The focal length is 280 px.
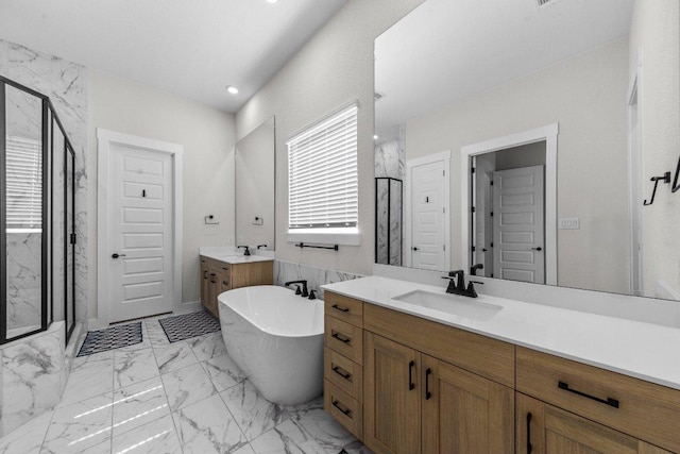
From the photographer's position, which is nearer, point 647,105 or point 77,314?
point 647,105

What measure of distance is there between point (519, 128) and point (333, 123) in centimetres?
155

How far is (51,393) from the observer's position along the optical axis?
189 cm

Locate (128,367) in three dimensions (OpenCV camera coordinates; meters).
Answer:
(-1.84, 1.22, 2.40)

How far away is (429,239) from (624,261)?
86 cm

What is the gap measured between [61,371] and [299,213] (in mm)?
2193

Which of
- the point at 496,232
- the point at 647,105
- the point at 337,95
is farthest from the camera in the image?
the point at 337,95

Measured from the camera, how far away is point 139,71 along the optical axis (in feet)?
10.8

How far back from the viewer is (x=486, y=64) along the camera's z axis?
1497 millimetres

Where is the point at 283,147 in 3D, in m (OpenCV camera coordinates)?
(-0.65, -0.92, 3.18)

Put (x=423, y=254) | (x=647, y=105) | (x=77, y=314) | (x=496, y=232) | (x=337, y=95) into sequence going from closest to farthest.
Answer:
1. (x=647, y=105)
2. (x=496, y=232)
3. (x=423, y=254)
4. (x=337, y=95)
5. (x=77, y=314)

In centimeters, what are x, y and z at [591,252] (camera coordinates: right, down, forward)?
(104, 11, 115)

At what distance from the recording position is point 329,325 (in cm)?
167

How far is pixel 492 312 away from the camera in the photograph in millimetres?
1332

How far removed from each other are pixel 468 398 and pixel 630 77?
1.35m

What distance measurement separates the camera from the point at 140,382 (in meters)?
2.18

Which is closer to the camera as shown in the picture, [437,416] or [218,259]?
[437,416]

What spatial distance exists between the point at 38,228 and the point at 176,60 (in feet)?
7.08

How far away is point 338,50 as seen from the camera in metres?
2.39

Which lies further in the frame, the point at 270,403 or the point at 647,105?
the point at 270,403

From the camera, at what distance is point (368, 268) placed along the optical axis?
2.14 metres

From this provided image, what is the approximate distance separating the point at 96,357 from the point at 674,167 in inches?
158

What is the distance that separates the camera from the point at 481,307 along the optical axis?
137cm
